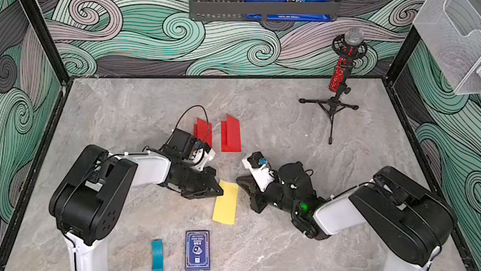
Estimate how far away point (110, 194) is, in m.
0.519
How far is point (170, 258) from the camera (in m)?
0.838
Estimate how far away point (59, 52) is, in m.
1.197
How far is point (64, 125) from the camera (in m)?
1.105
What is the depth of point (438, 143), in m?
1.031
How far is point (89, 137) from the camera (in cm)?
107.3
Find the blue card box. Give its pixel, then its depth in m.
(197, 243), 0.846 m
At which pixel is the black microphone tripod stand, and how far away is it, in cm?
(331, 106), 107.7 cm
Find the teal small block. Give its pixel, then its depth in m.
(157, 246), 0.850 m
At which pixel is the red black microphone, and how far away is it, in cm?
(350, 45), 97.5 cm
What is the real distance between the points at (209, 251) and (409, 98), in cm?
84.7
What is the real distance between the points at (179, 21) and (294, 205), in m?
0.669
